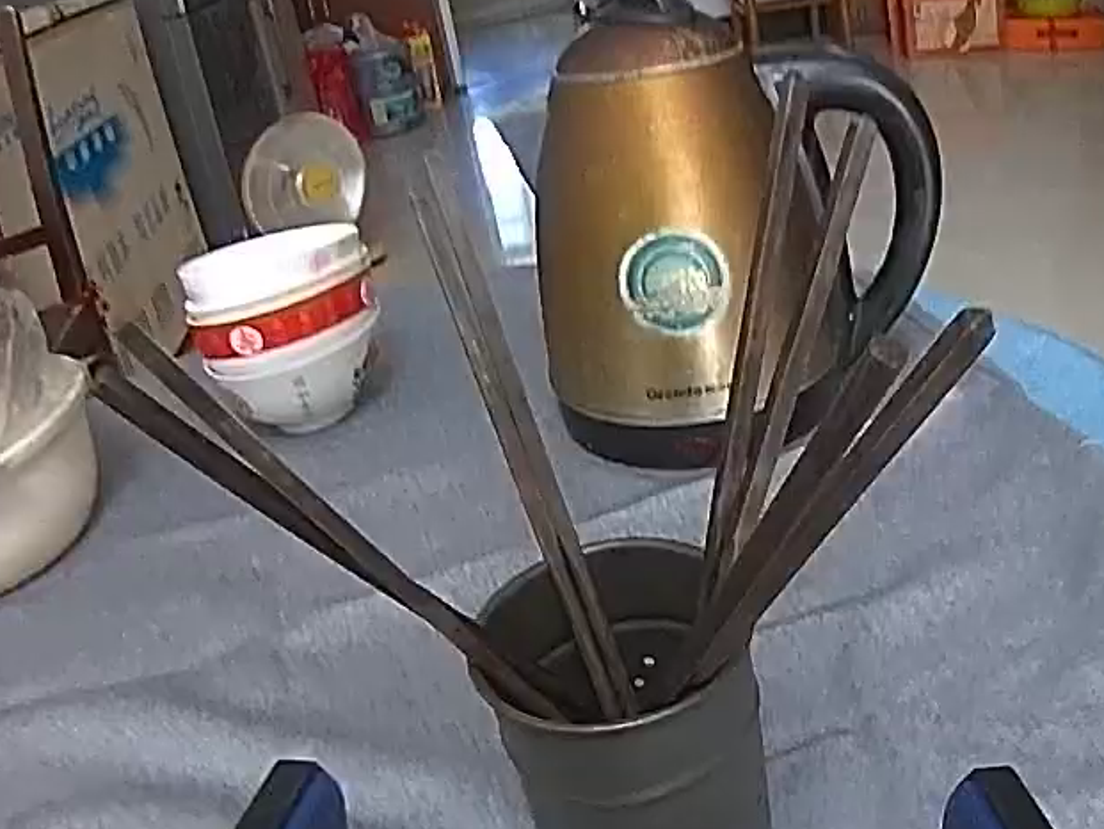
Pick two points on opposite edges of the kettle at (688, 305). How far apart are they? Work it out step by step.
Actual size ~ 22.3 cm
Opposite edges: (630, 463), (785, 44)
Size in the image = sqrt((785 - 630)**2 + (463 - 44)**2) = 447 px
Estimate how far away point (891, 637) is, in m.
0.42
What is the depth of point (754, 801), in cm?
31.8
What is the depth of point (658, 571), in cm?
33.5
